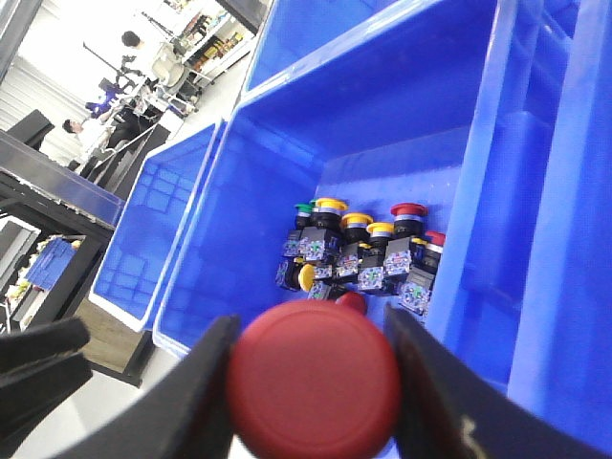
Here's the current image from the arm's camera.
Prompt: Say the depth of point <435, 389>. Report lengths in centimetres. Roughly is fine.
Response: About 8 centimetres

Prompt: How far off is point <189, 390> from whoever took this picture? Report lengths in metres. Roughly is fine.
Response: About 0.08 metres

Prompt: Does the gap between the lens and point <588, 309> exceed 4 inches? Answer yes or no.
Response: Yes

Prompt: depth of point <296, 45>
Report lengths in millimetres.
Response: About 686 millimetres

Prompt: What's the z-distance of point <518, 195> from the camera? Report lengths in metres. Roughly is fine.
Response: About 0.26 metres

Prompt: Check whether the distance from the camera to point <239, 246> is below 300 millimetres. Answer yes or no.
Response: No

